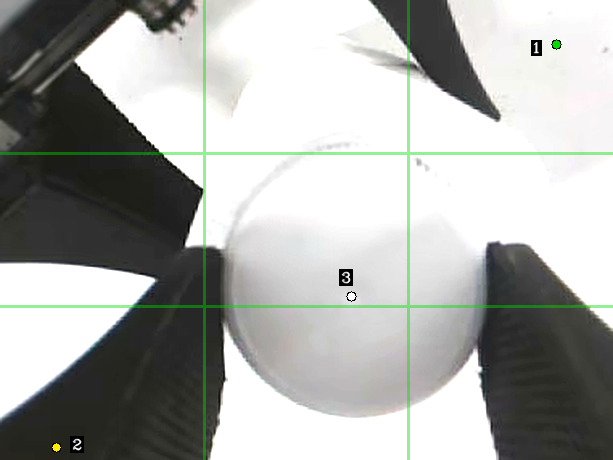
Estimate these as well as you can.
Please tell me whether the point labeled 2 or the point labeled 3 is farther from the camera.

point labeled 3

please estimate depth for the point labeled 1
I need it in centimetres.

21.6

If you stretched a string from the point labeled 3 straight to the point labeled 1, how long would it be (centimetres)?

13.3

